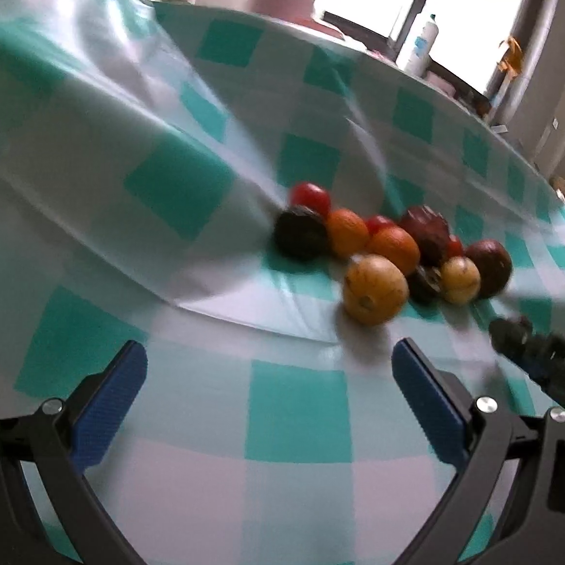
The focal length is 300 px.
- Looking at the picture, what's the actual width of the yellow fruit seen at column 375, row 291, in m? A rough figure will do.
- 0.04 meters
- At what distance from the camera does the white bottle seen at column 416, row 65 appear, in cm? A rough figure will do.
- 74 centimeters
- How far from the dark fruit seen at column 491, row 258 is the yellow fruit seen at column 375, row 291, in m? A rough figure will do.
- 0.17 meters
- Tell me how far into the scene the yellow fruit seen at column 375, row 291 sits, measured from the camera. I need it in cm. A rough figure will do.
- 18 centimeters
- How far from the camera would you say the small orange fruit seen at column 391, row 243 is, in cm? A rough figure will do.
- 23 centimeters
